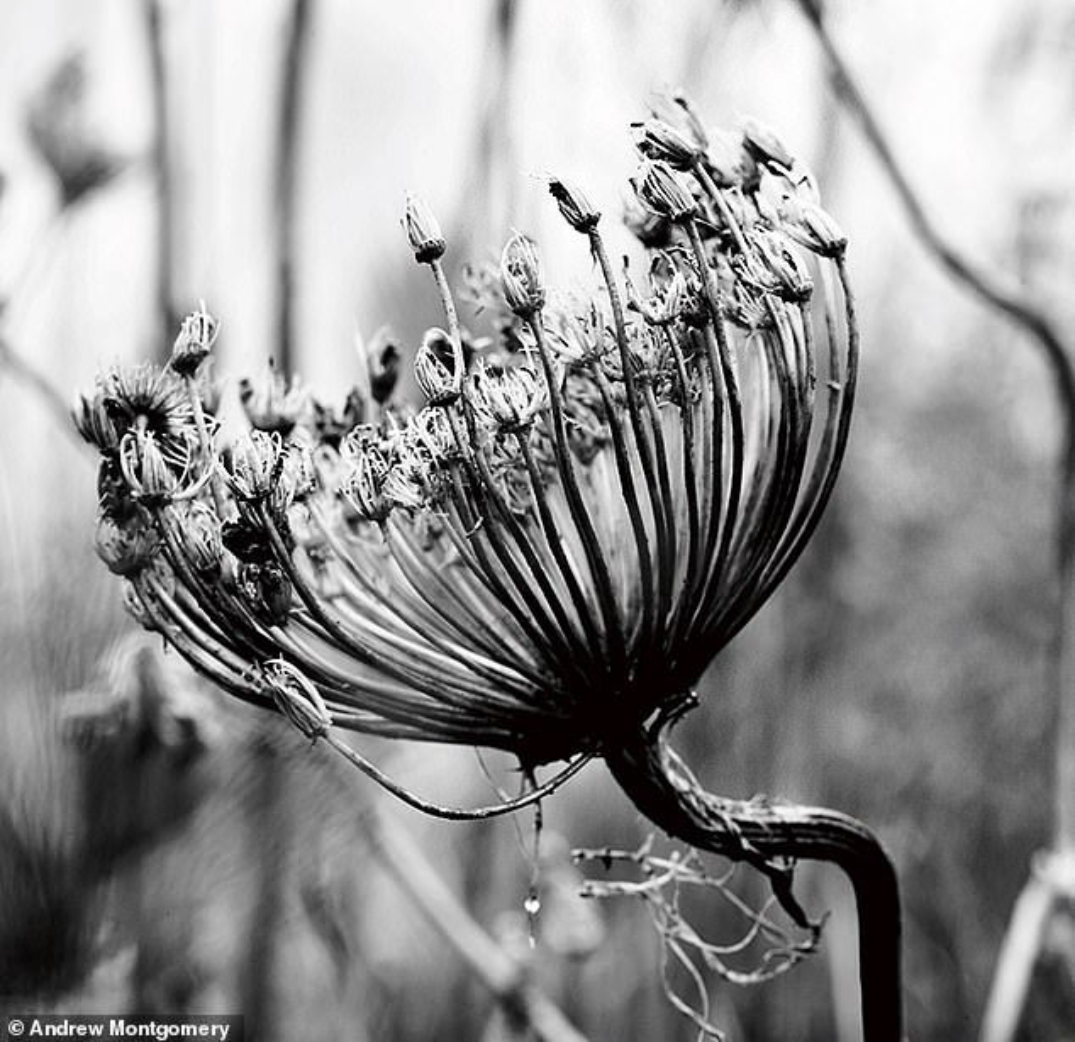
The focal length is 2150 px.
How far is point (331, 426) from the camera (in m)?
0.453
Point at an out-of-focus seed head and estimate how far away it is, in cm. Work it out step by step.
Position in the image: (70, 133)
Edges: (55, 72), (83, 195)
Apparent span = √((83 - 55)² + (195 - 72)²) = 126 px
Actual span ≈ 4.0 cm
Distance = focal length × actual span / apparent span = 2150 × 4.0 / 126 = 68.3 cm
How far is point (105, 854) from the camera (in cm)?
58.7
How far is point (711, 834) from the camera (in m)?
0.410
